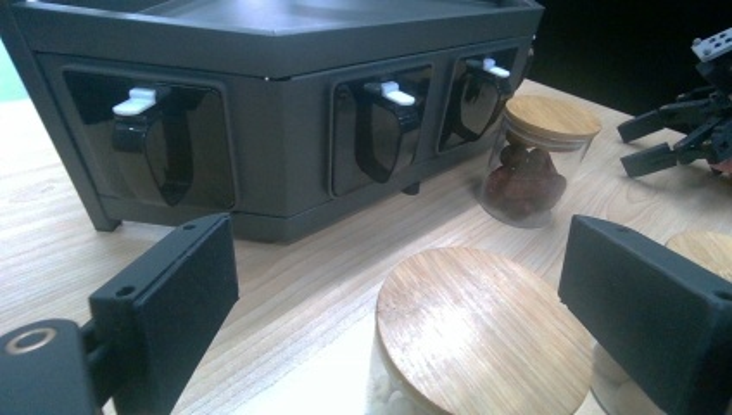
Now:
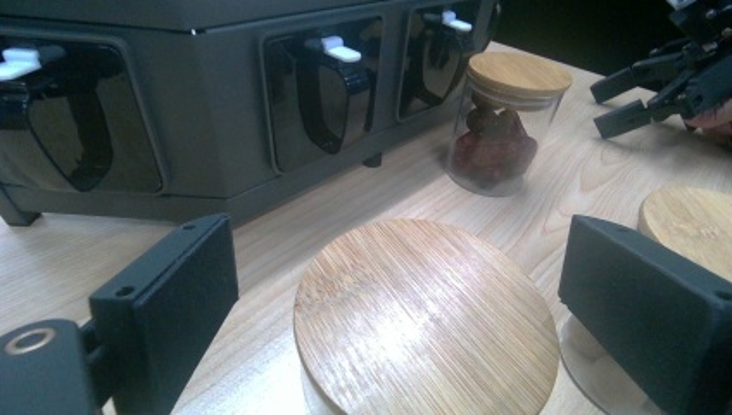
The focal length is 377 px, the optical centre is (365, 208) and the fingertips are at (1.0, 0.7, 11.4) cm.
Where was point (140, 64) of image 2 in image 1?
[234, 104]
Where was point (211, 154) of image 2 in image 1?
[280, 178]
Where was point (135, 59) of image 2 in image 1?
[231, 99]
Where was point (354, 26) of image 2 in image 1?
[408, 73]
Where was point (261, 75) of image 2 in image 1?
[329, 113]
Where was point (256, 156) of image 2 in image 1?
[316, 182]
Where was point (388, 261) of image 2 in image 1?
[448, 281]
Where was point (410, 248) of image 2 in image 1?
[465, 271]
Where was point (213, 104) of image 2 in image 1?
[288, 137]
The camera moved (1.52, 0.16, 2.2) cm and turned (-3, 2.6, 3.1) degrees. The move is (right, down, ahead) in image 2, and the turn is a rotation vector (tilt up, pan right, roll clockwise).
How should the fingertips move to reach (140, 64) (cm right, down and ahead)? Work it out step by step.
In image 1: (234, 104)
Lens distortion: small
Corrected for the turn = (234, 104) rotated by (3, -2.6, -3.1) degrees = (206, 88)
Shift in x = 206 - 140 = 66 px
Pixels from centre = 206 - 365 = -159 px
Depth = (focal length · move right - pixels from centre · move ahead) / shift = (377 · 1.52 - (-159) · 2.2) / 66 = (573.04 - (-349.8)) / 66 = 922.84 / 66 = 14.0 cm
Right of the camera ≈ -8.5 cm
Down from the camera ≈ -5.4 cm
From the fingertips = (right, down, depth) - fingertips = (-8.5, -5.4, 14.0) - (1.0, 0.7, 11.4) = (-9.5, -6.1, 2.6) cm
Between the fingers? no
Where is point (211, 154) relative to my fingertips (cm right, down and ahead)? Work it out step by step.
In image 1: (280, 178)
Lens distortion: small
Corrected for the turn = (280, 178) rotated by (3, -2.6, -3.1) degrees = (259, 163)
Shift in x = 259 - 211 = 48 px
Pixels from centre = 259 - 365 = -106 px
Depth = (focal length · move right - pixels from centre · move ahead) / shift = (377 · 1.52 - (-106) · 2.2) / 48 = (573.04 - (-233.2)) / 48 = 806.24 / 48 = 16.8 cm
Right of the camera = (x - centre x) · depth / focal length = (211 - 365) · 16.8 / 377 = -6.9 cm
Down from the camera = (y - centre y) · depth / focal length = (154 - 208) · 16.8 / 377 = -2.4 cm
From the fingertips = (right, down, depth) - fingertips = (-6.9, -2.4, 16.8) - (1.0, 0.7, 11.4) = (-7.9, -3.1, 5.4) cm
Between the fingers? no
